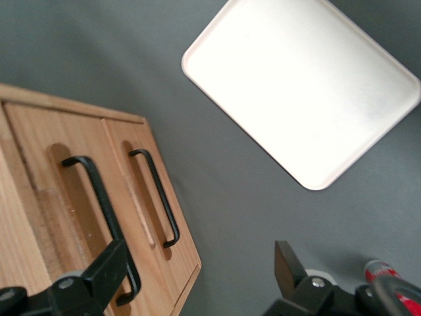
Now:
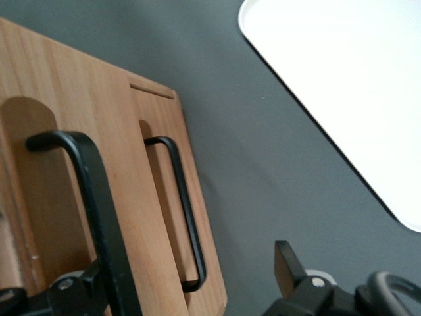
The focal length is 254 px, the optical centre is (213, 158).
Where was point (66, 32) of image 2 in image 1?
[55, 82]
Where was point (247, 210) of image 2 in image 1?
[206, 195]
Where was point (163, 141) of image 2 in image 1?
[141, 152]
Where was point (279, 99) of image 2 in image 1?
[216, 115]
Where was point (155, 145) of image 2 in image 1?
[136, 156]
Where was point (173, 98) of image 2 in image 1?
[144, 123]
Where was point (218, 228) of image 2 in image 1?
[187, 212]
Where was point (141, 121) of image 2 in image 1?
[125, 141]
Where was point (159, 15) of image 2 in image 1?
[126, 65]
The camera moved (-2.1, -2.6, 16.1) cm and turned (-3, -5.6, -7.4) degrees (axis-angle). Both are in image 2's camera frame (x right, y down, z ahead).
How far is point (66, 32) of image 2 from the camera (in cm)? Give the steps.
Same point in image 1: (55, 82)
Lens distortion: small
Corrected for the turn = (55, 82) rotated by (3, 5.6, 7.4) degrees = (96, 54)
Disparity in x = 96 − 66 = 30 px
Pixels from centre = 96 − 213 = -117 px
Depth = (focal length × move right − pixels from centre × move ahead) ÷ disparity = (254 × (-2.1) − (-117) × 16.1) ÷ 30 = (-533.4 − (-1883.7)) ÷ 30 = 1350.3 ÷ 30 = 45.0 cm
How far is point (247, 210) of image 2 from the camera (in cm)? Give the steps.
Same point in image 1: (206, 195)
Lens distortion: small
Corrected for the turn = (206, 195) rotated by (3, 5.6, 7.4) degrees = (227, 182)
Disparity in y = 182 − 210 = -28 px
Pixels from centre = 182 − 158 = 24 px
Depth = (focal length × move down − pixels from centre × move ahead) ÷ disparity = (254 × (-2.6) − 24 × 16.1) ÷ (-28) = (-660.4 − 386.4) ÷ (-28) = -1046.8 ÷ (-28) = 37.4 cm
